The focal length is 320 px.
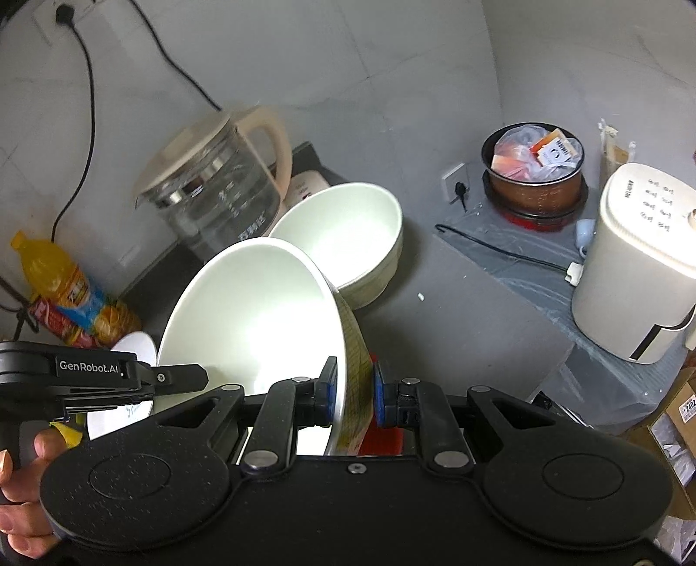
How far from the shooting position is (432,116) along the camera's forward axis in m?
0.607

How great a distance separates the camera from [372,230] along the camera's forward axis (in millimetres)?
334

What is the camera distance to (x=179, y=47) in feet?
0.987

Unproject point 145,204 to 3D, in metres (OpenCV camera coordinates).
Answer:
(-0.334, -0.145, 0.423)

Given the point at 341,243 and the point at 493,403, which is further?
the point at 341,243

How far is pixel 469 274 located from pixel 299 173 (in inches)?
12.70

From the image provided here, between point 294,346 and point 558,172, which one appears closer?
point 294,346

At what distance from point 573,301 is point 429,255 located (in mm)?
312

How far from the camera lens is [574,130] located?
0.533 m

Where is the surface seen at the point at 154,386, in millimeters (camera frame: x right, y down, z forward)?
(-130, 60, 175)

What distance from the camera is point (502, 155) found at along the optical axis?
1.837 feet

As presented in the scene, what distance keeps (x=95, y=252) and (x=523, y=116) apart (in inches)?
38.49

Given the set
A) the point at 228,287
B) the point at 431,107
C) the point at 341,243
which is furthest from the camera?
the point at 431,107

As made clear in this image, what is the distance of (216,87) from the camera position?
14.64 inches

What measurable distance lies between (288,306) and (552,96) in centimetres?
75.1

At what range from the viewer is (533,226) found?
1.843ft

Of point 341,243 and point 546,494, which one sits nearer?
point 546,494

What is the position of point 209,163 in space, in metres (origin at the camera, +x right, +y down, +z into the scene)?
(-0.154, -0.140, 0.297)

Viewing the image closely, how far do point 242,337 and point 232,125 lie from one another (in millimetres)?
260

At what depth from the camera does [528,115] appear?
0.629 meters

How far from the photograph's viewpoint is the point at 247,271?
187 millimetres

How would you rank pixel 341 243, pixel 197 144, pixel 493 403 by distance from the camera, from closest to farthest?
1. pixel 493 403
2. pixel 197 144
3. pixel 341 243

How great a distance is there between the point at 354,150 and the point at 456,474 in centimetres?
60.1
